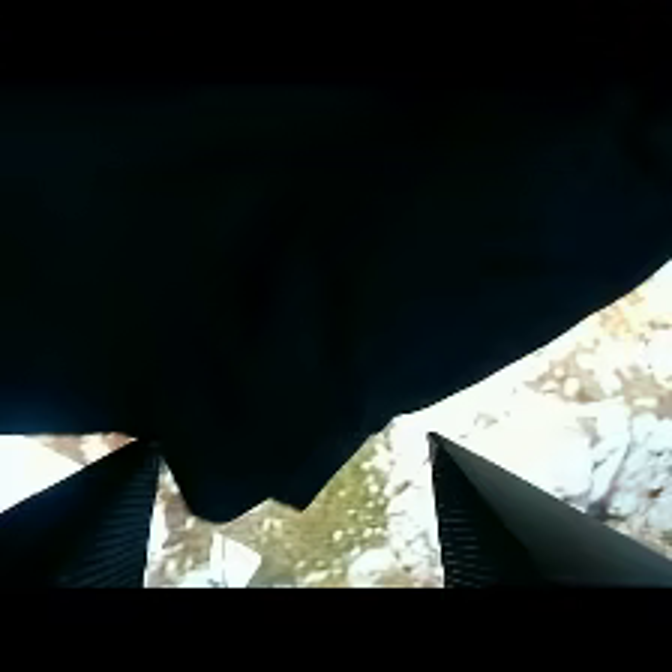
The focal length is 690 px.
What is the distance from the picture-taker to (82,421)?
19.7 cm

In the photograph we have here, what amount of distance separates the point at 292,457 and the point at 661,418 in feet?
0.376

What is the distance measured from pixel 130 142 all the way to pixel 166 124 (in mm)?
10

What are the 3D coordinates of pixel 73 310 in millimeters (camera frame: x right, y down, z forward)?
(-59, -17, 186)

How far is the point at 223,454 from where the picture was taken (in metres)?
0.205

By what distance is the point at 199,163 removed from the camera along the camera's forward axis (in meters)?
0.176

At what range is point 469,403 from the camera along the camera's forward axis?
0.206m

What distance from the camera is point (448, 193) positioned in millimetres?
184

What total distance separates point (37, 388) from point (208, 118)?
87 mm

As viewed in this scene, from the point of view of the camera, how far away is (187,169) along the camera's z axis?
0.176 metres

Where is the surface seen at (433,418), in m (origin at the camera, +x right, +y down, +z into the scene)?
(0.043, 0.014, 0.206)

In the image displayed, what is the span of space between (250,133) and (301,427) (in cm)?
8.3

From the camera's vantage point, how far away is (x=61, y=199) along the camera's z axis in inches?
6.94

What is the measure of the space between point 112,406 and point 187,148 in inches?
2.92

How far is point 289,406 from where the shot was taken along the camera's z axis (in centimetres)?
20.1

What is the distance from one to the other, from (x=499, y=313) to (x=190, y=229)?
0.294 feet

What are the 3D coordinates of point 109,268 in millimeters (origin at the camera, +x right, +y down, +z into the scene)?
(-48, -28, 183)

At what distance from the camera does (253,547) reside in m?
0.217
